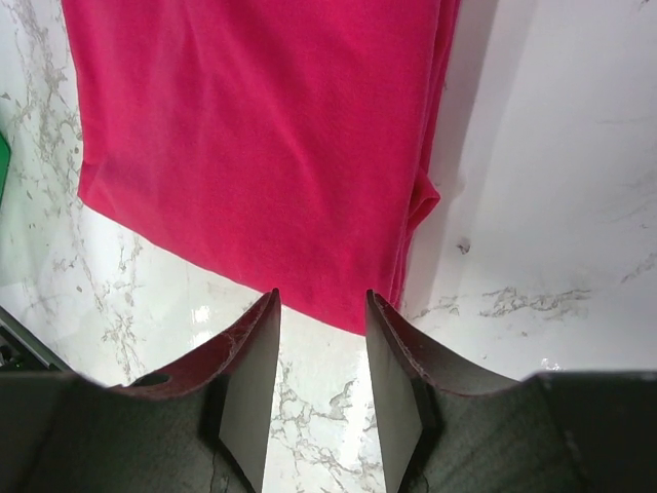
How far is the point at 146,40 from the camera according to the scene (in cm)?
19.5

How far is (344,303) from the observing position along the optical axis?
0.586 feet

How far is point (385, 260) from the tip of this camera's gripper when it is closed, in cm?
3.3

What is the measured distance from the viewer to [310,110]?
15.2cm

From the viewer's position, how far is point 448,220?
16.3 cm

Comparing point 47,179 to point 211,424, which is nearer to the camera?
point 211,424

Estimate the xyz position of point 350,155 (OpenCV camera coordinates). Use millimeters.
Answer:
(9, -35, 152)

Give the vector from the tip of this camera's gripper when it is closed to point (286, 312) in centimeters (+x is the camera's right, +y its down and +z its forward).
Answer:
(-2.1, 1.7, 8.5)

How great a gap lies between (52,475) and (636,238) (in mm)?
158

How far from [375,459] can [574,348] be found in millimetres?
133

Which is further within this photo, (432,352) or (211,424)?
(432,352)

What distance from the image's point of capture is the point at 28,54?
1.016 ft

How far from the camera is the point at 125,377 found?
1.298 feet

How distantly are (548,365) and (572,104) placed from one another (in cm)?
9.8

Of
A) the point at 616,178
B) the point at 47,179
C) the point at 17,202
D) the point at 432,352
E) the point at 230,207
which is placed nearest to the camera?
the point at 432,352

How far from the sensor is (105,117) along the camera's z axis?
0.231 meters

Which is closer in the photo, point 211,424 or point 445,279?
point 211,424

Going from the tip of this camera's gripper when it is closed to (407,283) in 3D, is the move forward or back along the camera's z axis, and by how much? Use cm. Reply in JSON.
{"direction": "forward", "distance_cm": 3.4}

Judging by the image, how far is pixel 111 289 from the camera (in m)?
0.352

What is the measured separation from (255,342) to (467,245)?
10.1cm

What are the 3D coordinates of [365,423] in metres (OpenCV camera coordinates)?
(0.022, 0.099, 0.225)

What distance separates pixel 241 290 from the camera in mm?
251

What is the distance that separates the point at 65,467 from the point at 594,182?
0.153 m

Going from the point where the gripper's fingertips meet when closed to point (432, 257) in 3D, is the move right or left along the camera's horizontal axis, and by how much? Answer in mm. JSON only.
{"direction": "right", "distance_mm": 47}

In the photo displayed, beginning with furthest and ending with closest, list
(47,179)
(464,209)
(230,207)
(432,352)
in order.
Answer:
(47,179)
(230,207)
(464,209)
(432,352)

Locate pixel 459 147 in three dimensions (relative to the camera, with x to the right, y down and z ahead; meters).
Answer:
(0.050, -0.038, 0.152)

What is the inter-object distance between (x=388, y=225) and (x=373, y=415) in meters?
0.119
